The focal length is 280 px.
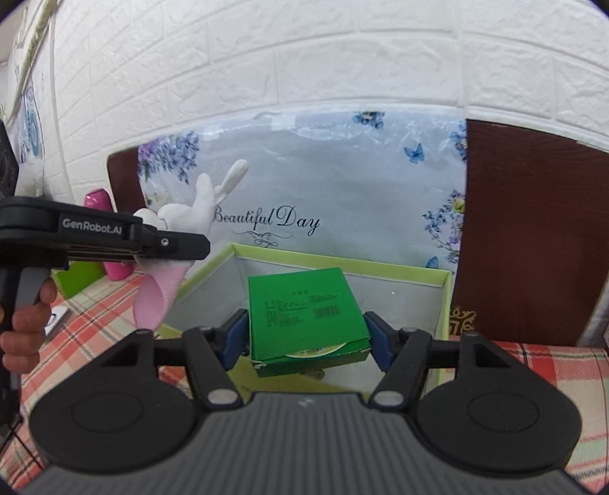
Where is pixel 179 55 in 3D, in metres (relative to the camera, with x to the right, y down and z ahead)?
(-0.184, -0.279, 0.315)

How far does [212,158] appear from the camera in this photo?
342mm

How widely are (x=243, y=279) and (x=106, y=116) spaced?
1.543 ft

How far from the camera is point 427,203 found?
25.6 centimetres

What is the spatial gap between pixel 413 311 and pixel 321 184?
17.4 cm

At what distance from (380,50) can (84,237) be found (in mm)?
289

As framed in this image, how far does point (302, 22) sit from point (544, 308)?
421mm

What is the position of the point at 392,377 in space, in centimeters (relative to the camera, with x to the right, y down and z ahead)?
(2.3, 3.4, 6.5)

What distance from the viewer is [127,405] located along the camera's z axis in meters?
0.045

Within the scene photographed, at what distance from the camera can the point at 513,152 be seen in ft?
0.645

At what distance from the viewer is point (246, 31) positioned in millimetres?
266

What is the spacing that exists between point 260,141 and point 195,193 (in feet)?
0.455

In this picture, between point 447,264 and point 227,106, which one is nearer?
point 447,264

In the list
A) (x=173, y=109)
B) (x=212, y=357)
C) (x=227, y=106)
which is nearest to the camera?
(x=212, y=357)

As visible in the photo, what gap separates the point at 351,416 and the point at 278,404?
0.016 metres

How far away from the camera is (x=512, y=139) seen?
0.192 meters

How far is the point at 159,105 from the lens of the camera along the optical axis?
0.372 metres

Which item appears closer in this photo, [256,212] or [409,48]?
[409,48]

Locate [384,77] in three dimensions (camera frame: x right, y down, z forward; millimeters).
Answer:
(79, -168, 239)

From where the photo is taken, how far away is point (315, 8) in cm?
22.5

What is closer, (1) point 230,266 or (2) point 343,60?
(2) point 343,60

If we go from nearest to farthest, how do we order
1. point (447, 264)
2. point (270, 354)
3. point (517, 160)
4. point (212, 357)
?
point (212, 357)
point (270, 354)
point (517, 160)
point (447, 264)

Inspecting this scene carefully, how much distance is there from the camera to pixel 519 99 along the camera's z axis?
18.5 centimetres
